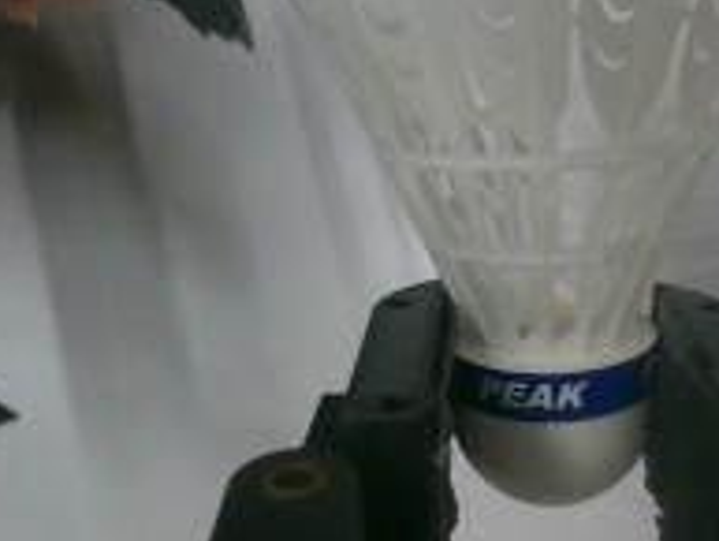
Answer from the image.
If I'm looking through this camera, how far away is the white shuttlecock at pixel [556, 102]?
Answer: around 7 centimeters
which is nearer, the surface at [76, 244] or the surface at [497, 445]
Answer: the surface at [497, 445]
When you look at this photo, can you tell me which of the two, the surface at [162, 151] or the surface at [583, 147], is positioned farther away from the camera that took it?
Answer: the surface at [162, 151]
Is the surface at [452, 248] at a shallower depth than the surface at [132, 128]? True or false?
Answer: true
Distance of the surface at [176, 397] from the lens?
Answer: around 26 centimeters
